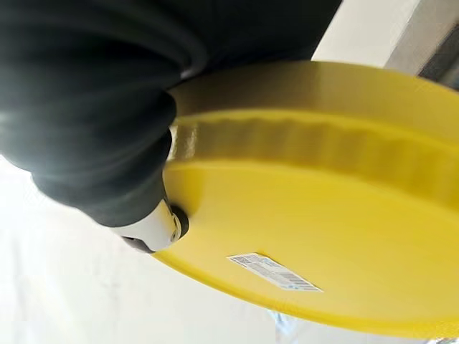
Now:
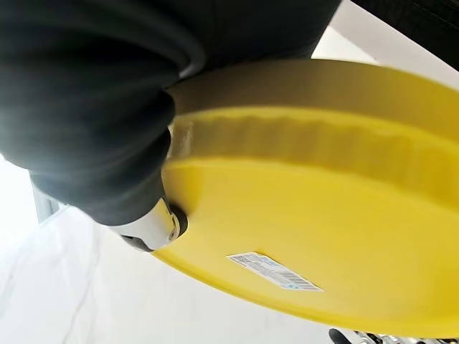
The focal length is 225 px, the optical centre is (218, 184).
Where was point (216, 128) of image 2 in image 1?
moved
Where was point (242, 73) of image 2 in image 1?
moved
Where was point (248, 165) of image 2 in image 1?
moved
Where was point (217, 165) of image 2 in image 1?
moved
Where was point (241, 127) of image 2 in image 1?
moved
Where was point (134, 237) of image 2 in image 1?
on the gripper
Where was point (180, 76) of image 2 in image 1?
on the gripper
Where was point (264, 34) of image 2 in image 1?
on the gripper
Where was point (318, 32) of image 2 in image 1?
on the gripper
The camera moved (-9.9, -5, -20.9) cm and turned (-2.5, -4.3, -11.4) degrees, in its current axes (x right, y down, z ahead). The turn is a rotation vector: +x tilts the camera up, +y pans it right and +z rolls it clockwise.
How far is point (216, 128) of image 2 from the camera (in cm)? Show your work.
Same point in image 1: it moved, so can't triangulate
Depth ≈ 6.9 cm
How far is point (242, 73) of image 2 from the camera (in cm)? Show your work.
Same point in image 1: it moved, so can't triangulate
Depth ≈ 7.2 cm
